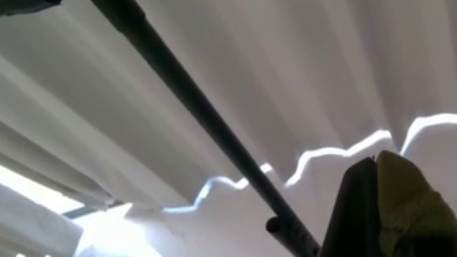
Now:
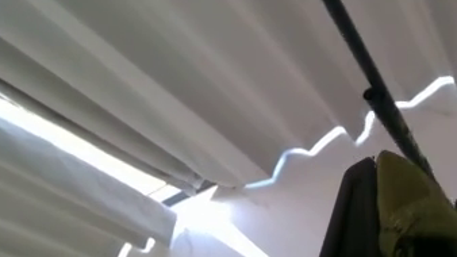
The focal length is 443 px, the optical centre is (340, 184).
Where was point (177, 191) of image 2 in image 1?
[84, 205]
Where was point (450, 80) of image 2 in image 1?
[388, 135]
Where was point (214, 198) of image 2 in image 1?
[127, 216]
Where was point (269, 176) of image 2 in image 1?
[190, 203]
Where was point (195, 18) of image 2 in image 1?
[114, 43]
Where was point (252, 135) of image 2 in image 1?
[173, 163]
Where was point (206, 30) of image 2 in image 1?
[126, 56]
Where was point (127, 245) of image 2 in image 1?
[21, 256]
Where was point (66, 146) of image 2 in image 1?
out of view
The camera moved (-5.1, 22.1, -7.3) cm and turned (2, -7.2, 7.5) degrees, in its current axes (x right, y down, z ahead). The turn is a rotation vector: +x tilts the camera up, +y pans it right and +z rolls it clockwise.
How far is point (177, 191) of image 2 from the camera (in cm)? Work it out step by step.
Same point in image 1: (84, 205)
Lens distortion: small
Corrected for the turn = (84, 205) rotated by (-2, 7.2, -7.5) degrees = (158, 247)
Disparity in y = 247 - 191 = 56 px
Pixels from centre = 247 - 184 = 63 px
Depth = (focal length · move down - pixels from centre · move ahead) / disparity = (443 · 22.1 - 63 · (-7.3)) / 56 = (9790.3 - (-459.9)) / 56 = 10250.2 / 56 = 183.0 cm
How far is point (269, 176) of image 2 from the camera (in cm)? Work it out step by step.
Same point in image 1: (190, 203)
Lens distortion: small
Corrected for the turn = (190, 203) rotated by (-2, 7.2, -7.5) degrees = (254, 233)
Disparity in y = 233 - 176 = 57 px
Pixels from centre = 233 - 184 = 49 px
Depth = (focal length · move down - pixels from centre · move ahead) / disparity = (443 · 22.1 - 49 · (-7.3)) / 57 = (9790.3 - (-357.7)) / 57 = 10148 / 57 = 178.0 cm
